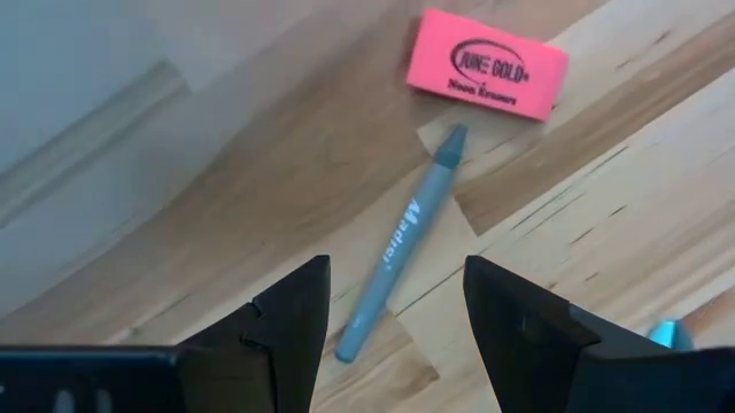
Which side of the gripper jaws is the pink eraser located at (486, 79) on in the image, right or left? right
Is the grey-blue crayon located at (401, 258) close enough for the gripper's fingertips, given they can travel 3.5 cm at most? yes
Direction in the image for moving the grey-blue crayon located at (401, 258) to the pink eraser located at (486, 79)? Answer up or down. up
